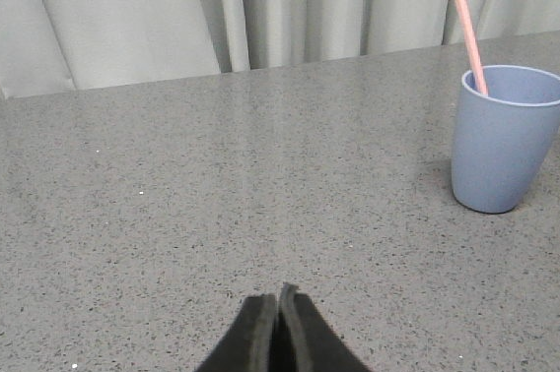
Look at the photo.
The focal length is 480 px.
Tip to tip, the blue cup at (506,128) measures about 11.8 centimetres.
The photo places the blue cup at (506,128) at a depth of 35.1 centimetres.
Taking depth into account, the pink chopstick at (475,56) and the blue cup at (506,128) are 6.8 centimetres apart.
